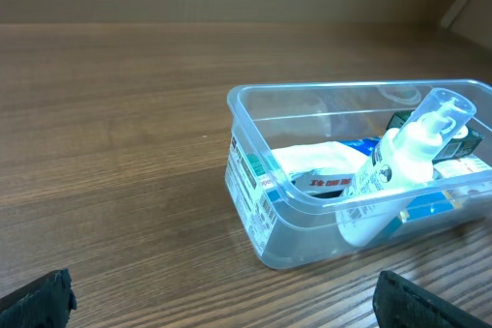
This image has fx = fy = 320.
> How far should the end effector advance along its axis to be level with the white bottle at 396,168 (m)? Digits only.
0.133
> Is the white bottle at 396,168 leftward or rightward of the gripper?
right
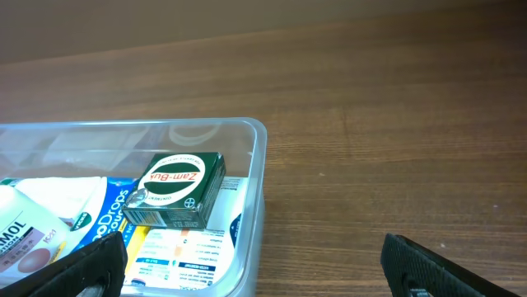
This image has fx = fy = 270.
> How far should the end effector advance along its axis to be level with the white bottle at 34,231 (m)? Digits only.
0.088
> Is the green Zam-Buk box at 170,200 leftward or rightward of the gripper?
left
